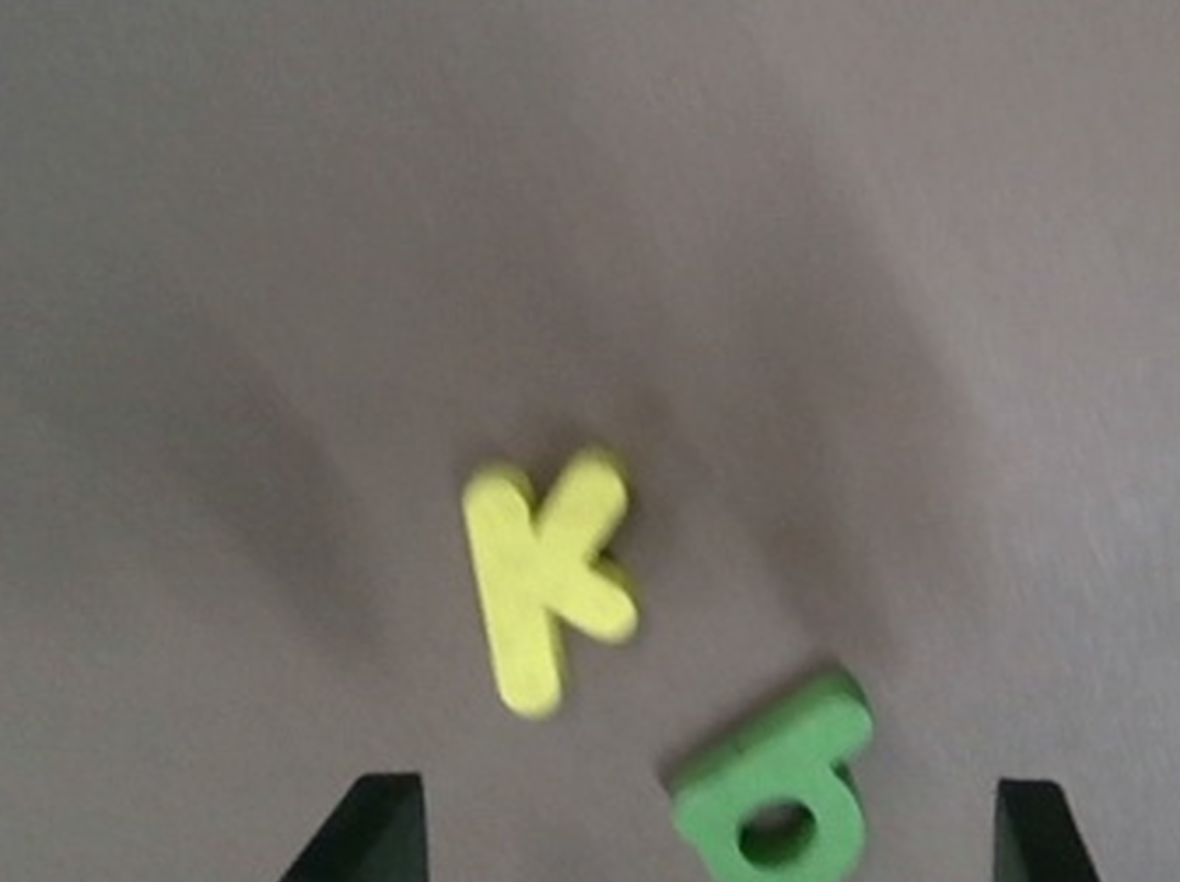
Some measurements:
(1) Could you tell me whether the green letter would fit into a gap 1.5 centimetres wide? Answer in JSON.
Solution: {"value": false}
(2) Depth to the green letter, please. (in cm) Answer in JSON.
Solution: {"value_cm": 19.2}
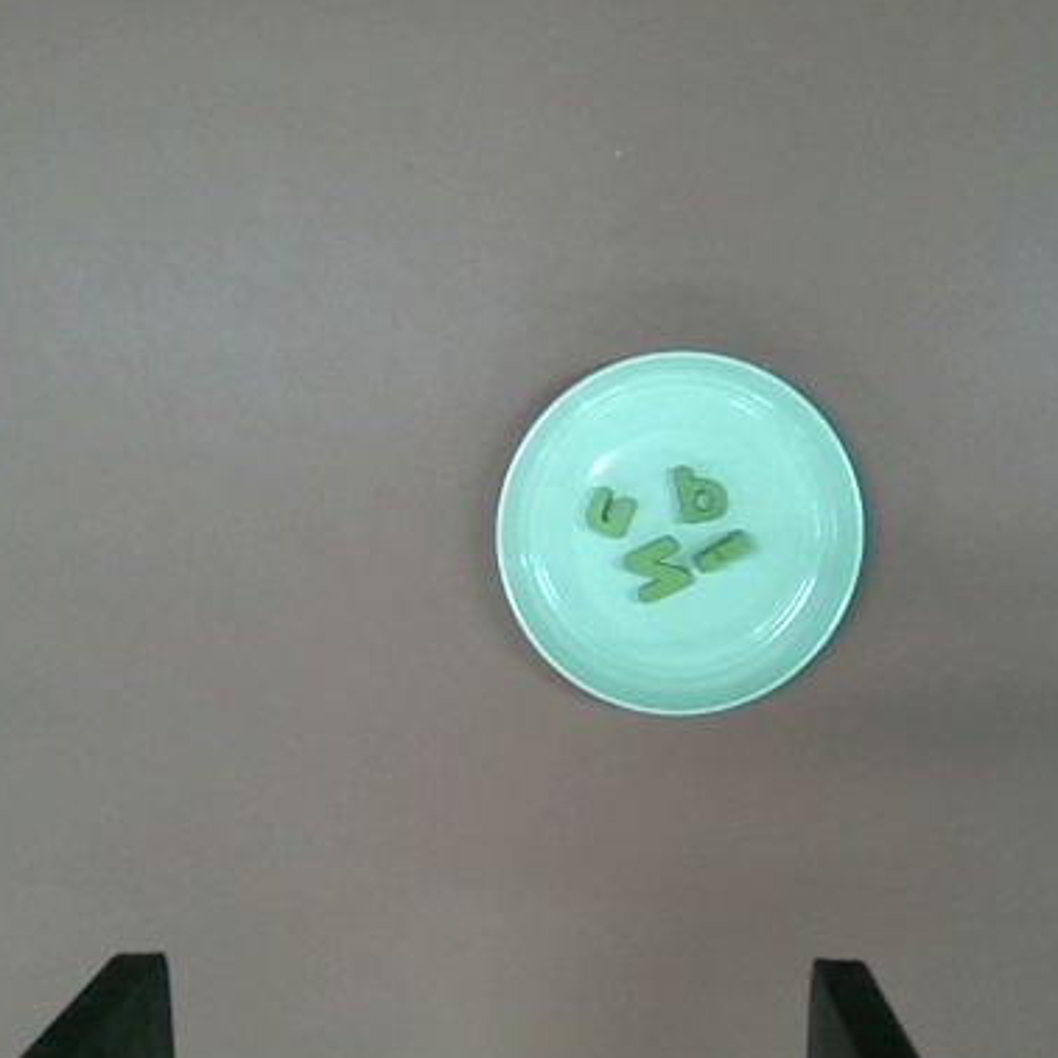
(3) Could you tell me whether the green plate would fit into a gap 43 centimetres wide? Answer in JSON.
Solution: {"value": true}
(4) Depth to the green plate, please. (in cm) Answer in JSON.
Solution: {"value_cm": 62.0}
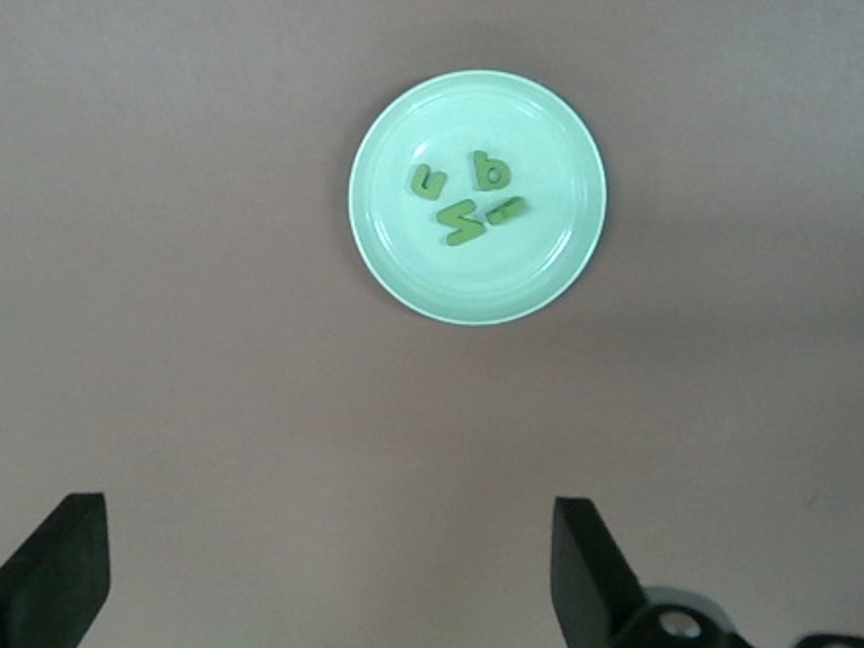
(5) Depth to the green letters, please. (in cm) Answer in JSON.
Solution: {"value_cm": 60.6}
